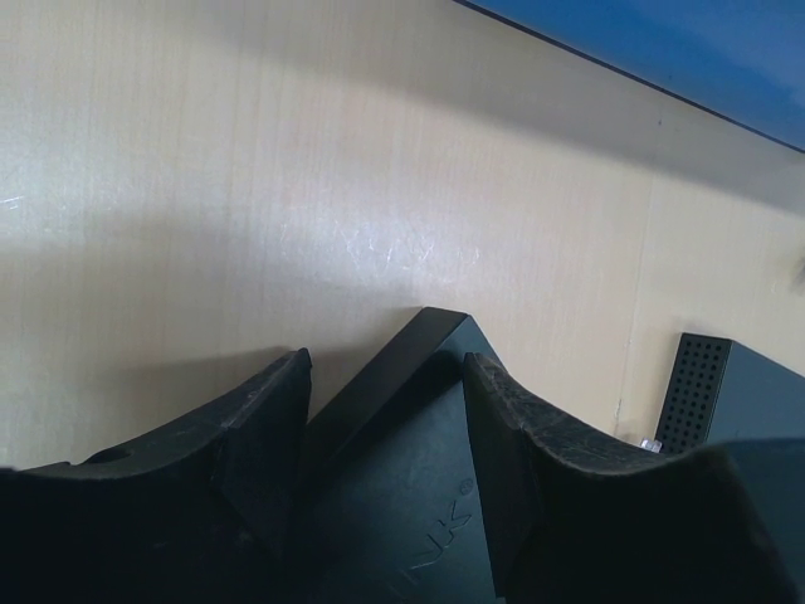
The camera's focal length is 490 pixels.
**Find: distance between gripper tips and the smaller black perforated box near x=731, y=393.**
19.1 cm.

